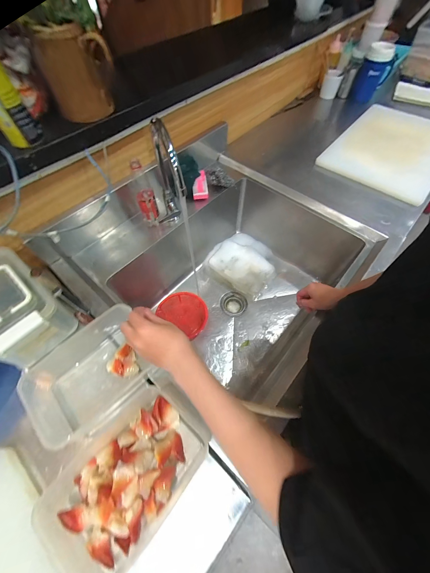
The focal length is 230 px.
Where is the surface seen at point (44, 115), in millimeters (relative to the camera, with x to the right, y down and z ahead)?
(-383, -384, 516)

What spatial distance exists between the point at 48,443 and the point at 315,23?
160.8 centimetres

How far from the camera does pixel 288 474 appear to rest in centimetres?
25.9

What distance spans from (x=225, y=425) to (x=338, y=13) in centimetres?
166.7

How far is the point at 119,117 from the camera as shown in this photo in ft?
1.87

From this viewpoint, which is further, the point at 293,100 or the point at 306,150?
the point at 306,150

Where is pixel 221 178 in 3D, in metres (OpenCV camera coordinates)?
(0.022, -0.394, 0.834)

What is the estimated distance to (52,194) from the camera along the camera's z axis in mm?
605

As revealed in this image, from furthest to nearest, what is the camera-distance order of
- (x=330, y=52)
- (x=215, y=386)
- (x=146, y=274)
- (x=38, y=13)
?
1. (x=330, y=52)
2. (x=146, y=274)
3. (x=38, y=13)
4. (x=215, y=386)

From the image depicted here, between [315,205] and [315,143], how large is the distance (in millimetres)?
838

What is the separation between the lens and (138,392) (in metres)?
0.50

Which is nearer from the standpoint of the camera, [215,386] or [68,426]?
[215,386]

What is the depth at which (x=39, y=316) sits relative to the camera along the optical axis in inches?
18.25

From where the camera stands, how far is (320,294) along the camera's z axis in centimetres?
59.5

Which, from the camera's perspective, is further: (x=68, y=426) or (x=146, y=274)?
(x=146, y=274)

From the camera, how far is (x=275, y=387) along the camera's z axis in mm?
517

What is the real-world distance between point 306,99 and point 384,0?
1.346 feet

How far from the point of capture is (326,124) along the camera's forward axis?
1.34 meters

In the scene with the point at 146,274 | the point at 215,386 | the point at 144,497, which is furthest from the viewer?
the point at 146,274

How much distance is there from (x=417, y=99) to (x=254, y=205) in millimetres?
1025

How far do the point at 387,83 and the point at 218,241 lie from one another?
1.38 m

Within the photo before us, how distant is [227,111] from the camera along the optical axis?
2.911 feet

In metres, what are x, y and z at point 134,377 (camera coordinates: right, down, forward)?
(-0.180, 0.205, 0.513)
